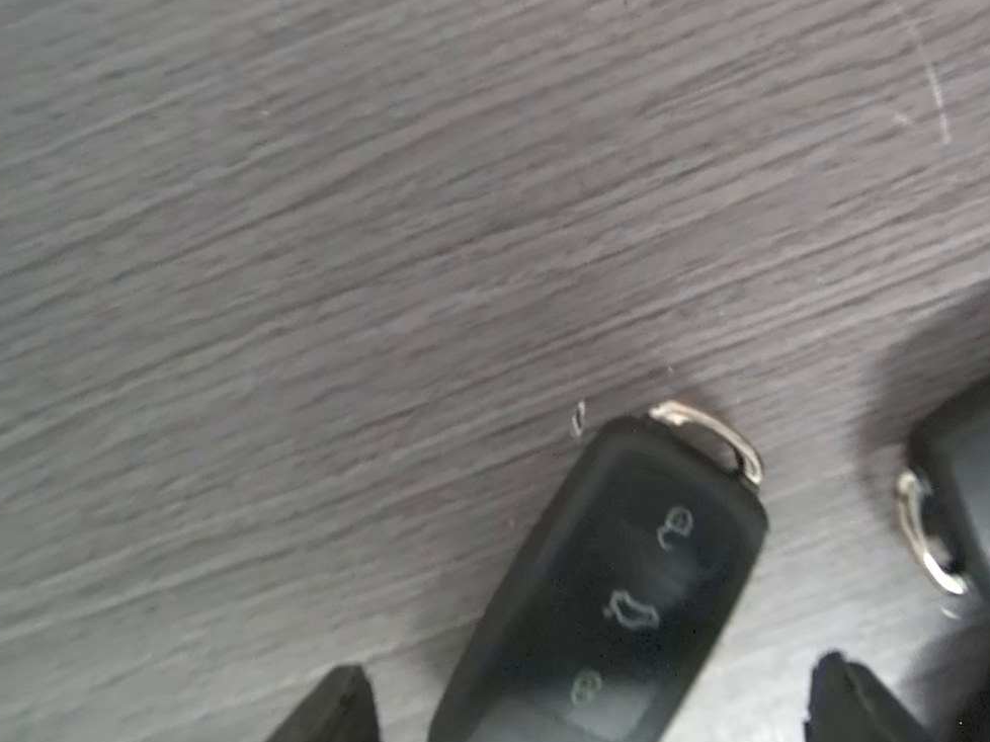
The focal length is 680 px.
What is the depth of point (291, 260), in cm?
11.4
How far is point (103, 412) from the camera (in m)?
0.115
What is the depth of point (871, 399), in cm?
11.8
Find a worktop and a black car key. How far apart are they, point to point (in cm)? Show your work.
Worktop: at (122, 159), depth ≈ 11.3 cm
Black car key: at (595, 632), depth ≈ 10.2 cm
Gap across the image ≈ 10.4 cm
Depth gap = 11.3 − 10.2 = 1.1 cm
Total distance = √(gap across the image² + depth gap²) = √(10.4² + 1.1²) = 10.5 cm
